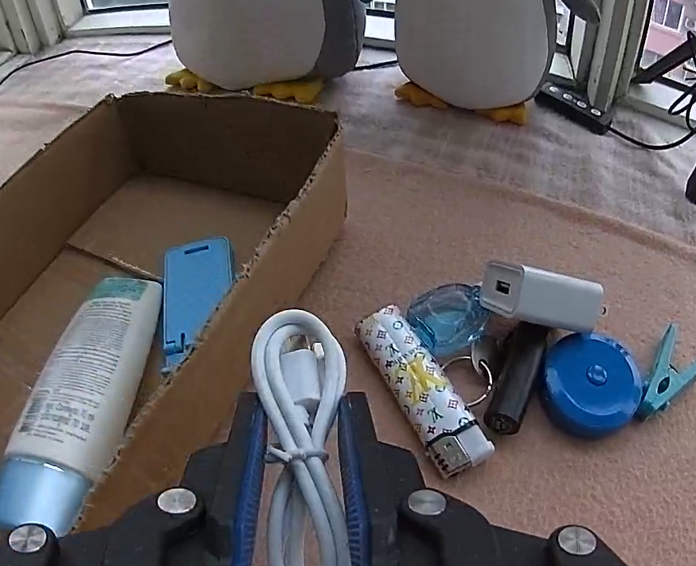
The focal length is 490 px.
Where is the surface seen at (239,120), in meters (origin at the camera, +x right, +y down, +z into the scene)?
(-0.060, -0.091, 0.261)

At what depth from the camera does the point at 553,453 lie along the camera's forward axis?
0.621 feet

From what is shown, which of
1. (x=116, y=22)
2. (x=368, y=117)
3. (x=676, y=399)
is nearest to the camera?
(x=676, y=399)

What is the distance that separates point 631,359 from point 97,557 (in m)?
0.221

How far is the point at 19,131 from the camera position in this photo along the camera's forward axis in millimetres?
388

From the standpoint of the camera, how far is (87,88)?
44.1 cm

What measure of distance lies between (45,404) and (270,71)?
31.1 centimetres

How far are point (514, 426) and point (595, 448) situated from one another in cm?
4.3

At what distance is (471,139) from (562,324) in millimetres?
184

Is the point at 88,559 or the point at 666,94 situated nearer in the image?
the point at 88,559

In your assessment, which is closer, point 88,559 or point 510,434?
point 88,559

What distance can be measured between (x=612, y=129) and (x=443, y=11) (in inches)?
6.58

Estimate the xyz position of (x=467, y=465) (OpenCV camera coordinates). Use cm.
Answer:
(4.8, 7.2, 18.2)

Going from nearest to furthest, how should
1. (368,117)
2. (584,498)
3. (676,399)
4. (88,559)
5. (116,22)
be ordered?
(88,559) → (584,498) → (676,399) → (368,117) → (116,22)

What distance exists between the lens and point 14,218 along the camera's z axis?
0.233 m

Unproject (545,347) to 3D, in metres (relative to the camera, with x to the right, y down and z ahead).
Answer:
(0.091, 0.029, 0.211)

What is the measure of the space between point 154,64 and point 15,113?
0.165m

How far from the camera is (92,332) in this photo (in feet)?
0.647

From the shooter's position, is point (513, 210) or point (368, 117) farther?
point (368, 117)

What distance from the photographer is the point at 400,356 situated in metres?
0.210

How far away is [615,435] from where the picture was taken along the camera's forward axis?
0.191 metres

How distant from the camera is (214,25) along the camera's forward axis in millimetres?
351

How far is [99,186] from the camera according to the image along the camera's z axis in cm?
28.7
